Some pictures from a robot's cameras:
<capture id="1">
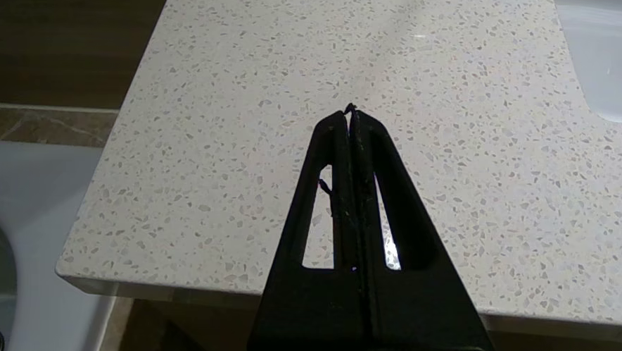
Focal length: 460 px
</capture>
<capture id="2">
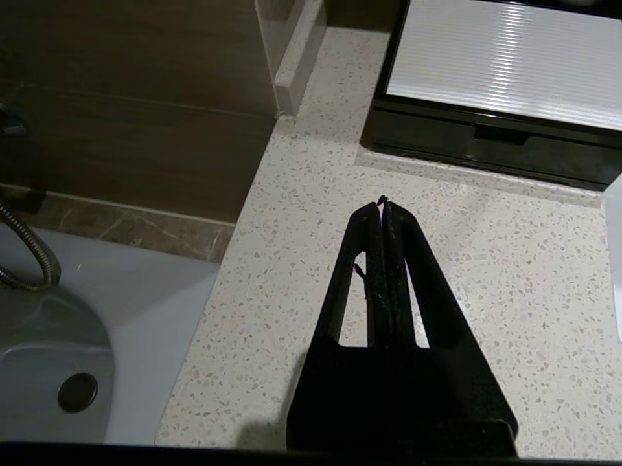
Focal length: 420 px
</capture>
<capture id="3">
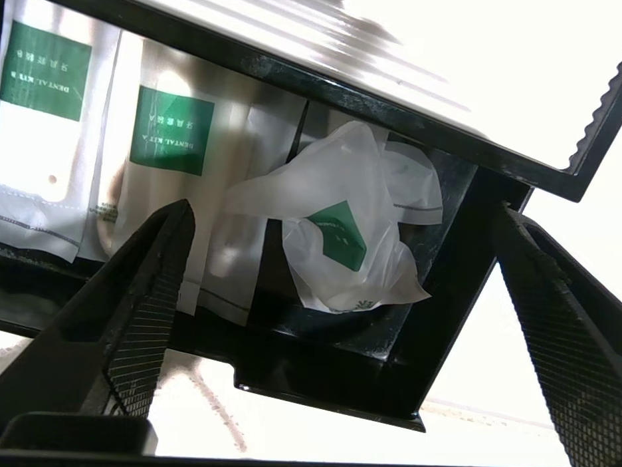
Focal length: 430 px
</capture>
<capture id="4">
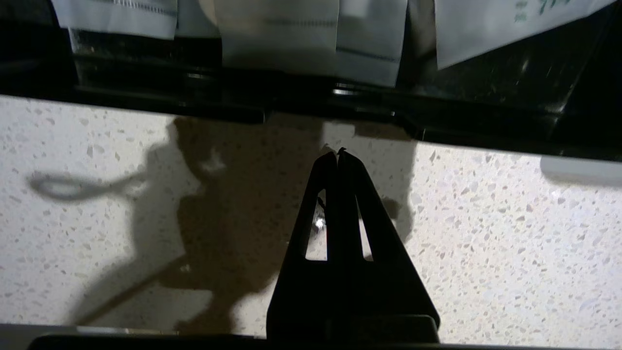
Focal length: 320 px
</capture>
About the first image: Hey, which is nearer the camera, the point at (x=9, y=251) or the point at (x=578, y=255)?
the point at (x=578, y=255)
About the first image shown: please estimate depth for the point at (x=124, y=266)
around 260 mm
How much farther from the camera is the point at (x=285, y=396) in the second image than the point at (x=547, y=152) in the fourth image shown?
214 mm
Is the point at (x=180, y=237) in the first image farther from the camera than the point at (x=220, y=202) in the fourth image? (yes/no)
yes
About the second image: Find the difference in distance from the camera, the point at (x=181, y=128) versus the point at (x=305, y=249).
around 122 mm
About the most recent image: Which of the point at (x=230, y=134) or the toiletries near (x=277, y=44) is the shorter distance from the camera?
the toiletries near (x=277, y=44)
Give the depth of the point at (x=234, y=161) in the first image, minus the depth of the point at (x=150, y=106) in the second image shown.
-166 mm
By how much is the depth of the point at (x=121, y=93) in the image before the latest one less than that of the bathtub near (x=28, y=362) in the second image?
831 mm
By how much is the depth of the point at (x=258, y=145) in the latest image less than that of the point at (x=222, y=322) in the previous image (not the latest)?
39 mm
